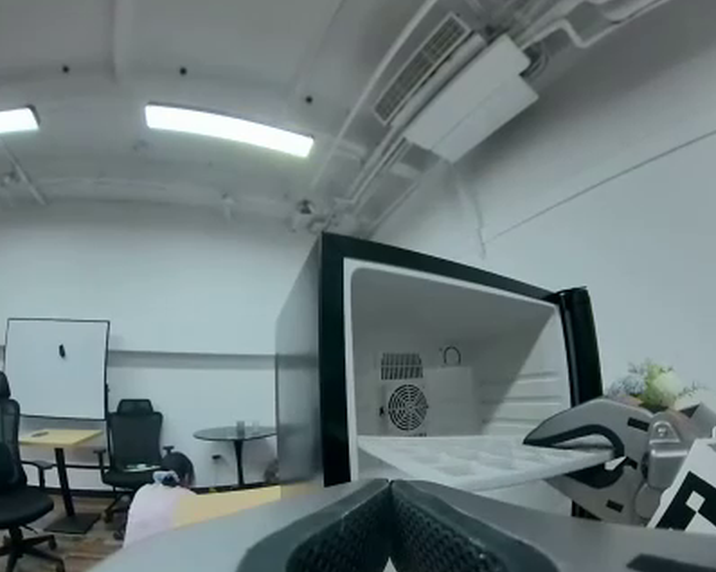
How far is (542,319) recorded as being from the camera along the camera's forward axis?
0.392m

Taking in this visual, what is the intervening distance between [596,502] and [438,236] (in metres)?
2.533

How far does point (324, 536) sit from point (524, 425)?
18.52 inches

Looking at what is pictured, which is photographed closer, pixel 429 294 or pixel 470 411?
pixel 429 294

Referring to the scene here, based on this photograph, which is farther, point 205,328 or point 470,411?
point 205,328

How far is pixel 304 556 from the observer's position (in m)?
0.049

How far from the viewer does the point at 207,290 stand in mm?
2711

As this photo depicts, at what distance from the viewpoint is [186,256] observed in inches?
106.79

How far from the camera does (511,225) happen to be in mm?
1832

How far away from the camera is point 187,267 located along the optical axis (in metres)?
2.691

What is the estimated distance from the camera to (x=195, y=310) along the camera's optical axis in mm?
2603

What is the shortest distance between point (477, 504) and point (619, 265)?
175.9 centimetres

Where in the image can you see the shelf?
(456, 464)

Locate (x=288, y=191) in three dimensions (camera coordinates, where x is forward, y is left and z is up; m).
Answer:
(3.045, 0.769, 1.065)

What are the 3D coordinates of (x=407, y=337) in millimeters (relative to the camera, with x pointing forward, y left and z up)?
(481, -90, -92)

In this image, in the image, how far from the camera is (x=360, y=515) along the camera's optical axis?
0.070 meters

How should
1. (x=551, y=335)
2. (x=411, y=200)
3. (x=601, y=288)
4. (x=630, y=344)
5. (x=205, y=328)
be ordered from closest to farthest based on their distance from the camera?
(x=551, y=335), (x=630, y=344), (x=601, y=288), (x=205, y=328), (x=411, y=200)

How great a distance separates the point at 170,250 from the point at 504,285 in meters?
3.199
